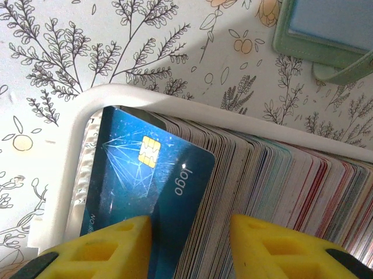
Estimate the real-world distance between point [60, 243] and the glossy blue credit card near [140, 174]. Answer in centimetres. 5.4 centimetres.
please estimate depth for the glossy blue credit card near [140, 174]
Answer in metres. 0.086 metres.
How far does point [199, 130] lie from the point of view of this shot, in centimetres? 9.4 centimetres.
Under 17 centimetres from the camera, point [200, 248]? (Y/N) Y.
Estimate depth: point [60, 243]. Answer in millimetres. 102 millimetres.
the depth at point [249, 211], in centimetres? 11.2 centimetres.
